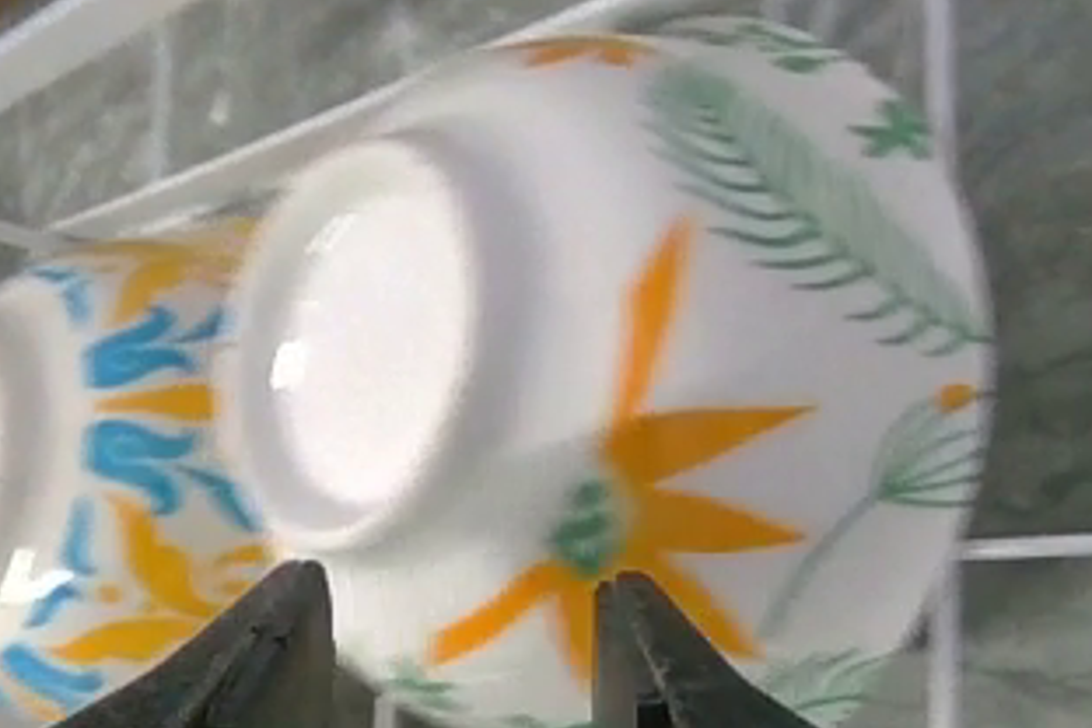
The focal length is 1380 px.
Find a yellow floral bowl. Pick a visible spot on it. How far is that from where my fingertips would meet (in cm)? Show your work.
Where the fingertips would meet: at (484, 587), depth ≈ 14.9 cm
Yellow floral bowl: at (631, 302), depth ≈ 16.0 cm
Ahead = object depth − fingertip depth = 16.0 − 14.9 = 1.1 cm
Right of the fingertips ≈ 1.7 cm
Down from the fingertips ≈ -3.2 cm
Distance = √(ahead² + right² + down²) = √(1.1² + 1.7² + (-3.2)²) = 3.8 cm
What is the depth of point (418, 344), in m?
0.171
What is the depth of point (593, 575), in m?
0.165
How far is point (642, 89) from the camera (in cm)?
17.2
